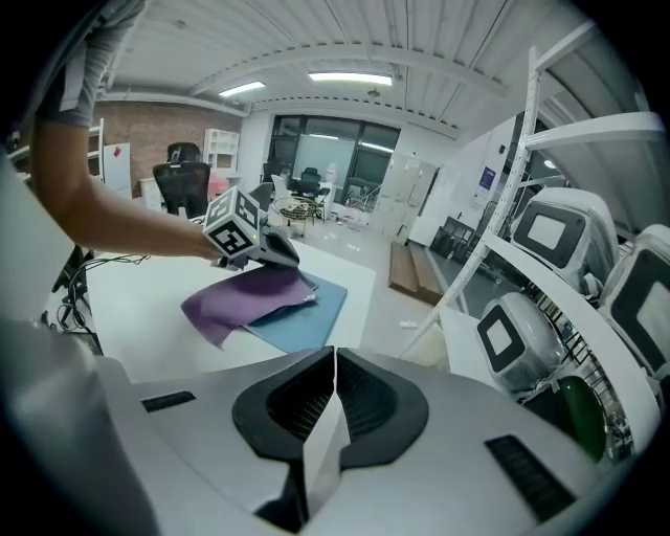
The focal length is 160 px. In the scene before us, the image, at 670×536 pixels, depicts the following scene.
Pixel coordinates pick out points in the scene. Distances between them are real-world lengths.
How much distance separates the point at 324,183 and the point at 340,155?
884 mm

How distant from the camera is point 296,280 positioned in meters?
0.351

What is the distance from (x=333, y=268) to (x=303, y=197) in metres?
3.708

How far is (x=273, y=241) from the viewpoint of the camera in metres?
0.315

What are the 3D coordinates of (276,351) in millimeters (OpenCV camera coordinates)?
(-95, 127, 226)

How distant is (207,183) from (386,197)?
2964 millimetres

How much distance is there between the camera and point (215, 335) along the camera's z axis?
213mm

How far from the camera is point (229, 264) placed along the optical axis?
247mm

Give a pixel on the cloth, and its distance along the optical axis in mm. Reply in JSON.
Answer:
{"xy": [246, 298], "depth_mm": 272}

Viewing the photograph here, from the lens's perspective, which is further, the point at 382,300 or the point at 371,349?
the point at 382,300

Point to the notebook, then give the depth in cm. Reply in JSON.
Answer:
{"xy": [305, 319], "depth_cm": 28.9}

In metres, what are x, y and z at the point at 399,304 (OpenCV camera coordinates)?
(0.702, 0.376, 1.695)

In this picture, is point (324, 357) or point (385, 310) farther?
point (385, 310)

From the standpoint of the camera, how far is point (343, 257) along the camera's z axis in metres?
2.279

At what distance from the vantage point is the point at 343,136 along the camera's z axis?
3.073 m

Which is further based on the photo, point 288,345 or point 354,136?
point 354,136

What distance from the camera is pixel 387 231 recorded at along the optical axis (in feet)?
10.756

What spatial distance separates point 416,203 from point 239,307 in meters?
3.414

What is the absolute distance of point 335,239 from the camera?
2.750 metres
